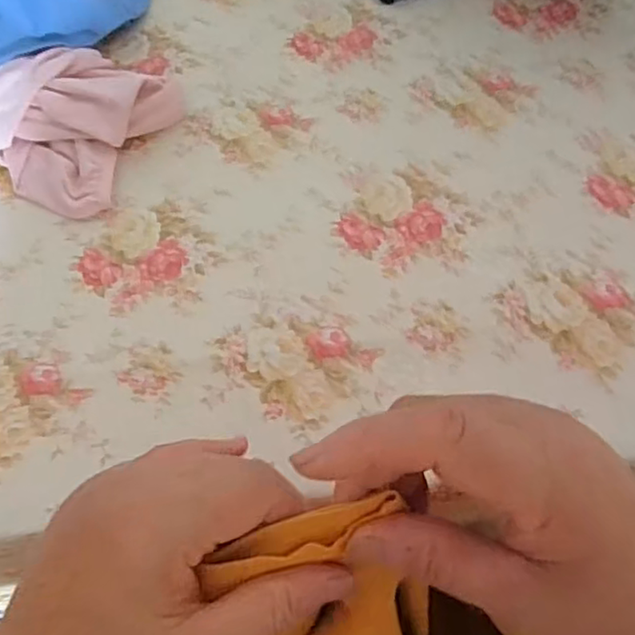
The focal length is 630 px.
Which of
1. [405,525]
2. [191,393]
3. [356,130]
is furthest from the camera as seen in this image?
[356,130]

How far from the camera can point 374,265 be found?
43.9cm

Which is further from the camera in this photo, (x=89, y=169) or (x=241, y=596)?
(x=89, y=169)

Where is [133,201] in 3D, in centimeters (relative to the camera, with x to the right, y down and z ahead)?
(-13.9, -8.7, 47.1)

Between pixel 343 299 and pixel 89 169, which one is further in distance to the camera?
pixel 89 169

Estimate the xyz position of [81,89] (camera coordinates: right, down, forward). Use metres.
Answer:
(-0.183, -0.176, 0.477)

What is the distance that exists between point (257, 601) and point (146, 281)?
26.7cm

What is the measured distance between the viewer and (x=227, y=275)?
438mm

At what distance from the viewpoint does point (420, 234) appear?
0.450m

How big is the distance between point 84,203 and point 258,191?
13.0cm

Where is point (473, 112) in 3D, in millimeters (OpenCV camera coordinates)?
(125, -165, 510)

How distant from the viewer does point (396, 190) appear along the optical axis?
469mm

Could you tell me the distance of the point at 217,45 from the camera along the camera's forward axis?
1.828ft

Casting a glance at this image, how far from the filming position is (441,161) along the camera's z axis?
19.02 inches

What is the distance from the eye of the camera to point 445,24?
563 mm

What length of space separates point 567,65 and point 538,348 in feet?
0.902

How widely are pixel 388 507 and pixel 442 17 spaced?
0.489 m

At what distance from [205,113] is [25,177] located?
0.151 m

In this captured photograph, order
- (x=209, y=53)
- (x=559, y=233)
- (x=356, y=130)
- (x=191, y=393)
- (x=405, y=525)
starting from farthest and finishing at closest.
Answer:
(x=209, y=53) → (x=356, y=130) → (x=559, y=233) → (x=191, y=393) → (x=405, y=525)

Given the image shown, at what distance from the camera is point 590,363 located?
404mm

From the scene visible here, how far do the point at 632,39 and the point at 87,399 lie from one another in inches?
21.14

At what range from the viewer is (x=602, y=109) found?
1.677ft

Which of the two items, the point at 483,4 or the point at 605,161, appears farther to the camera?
the point at 483,4
